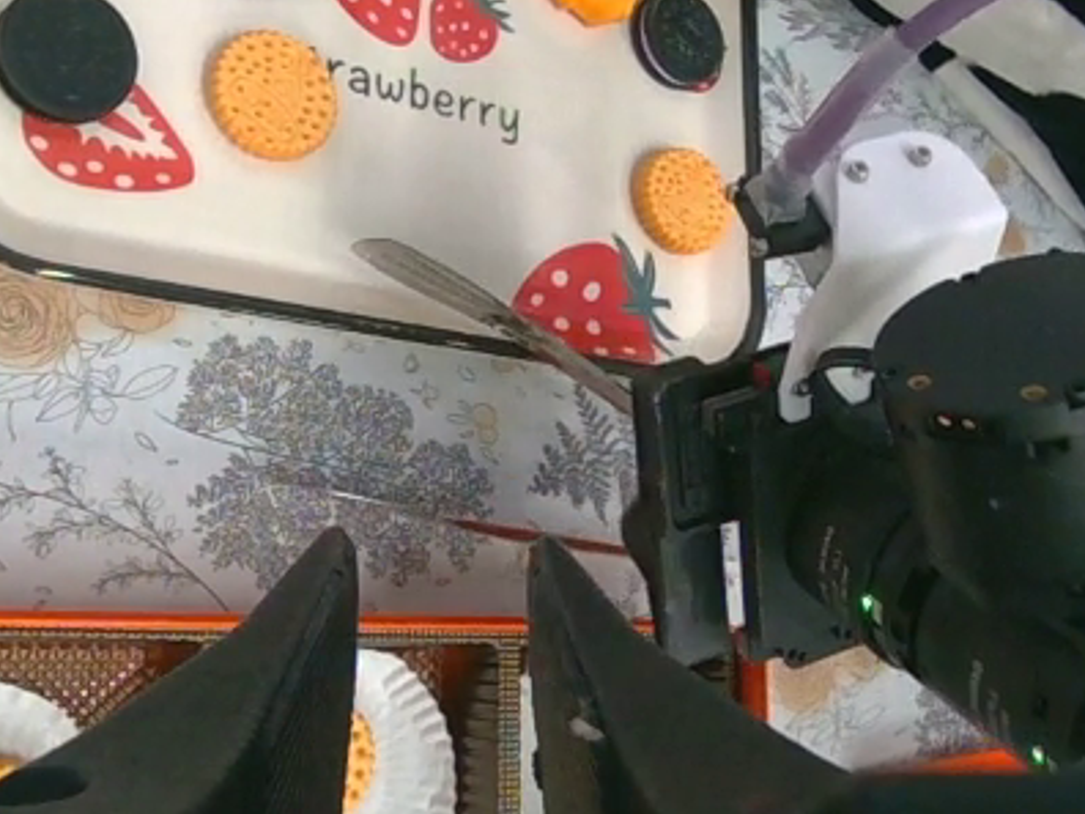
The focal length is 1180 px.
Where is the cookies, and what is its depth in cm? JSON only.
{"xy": [272, 94], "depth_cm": 43.1}
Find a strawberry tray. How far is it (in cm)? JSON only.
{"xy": [502, 187], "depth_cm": 48.5}
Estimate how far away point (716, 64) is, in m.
0.54
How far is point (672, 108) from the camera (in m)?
0.54
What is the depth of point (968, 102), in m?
0.65
